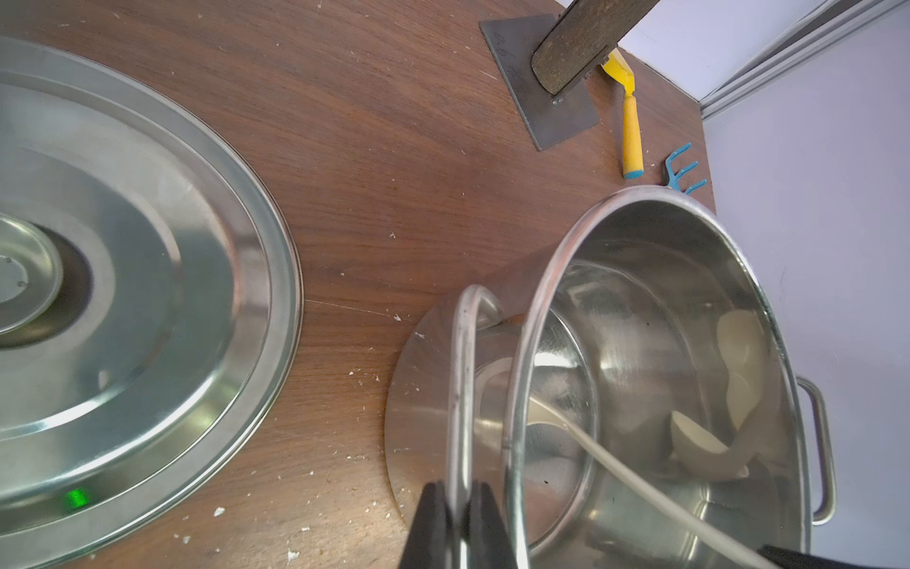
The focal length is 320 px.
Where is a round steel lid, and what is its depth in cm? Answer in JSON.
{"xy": [143, 372], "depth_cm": 18.5}
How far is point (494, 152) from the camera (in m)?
0.366
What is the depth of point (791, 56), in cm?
59.3
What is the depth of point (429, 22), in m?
0.352
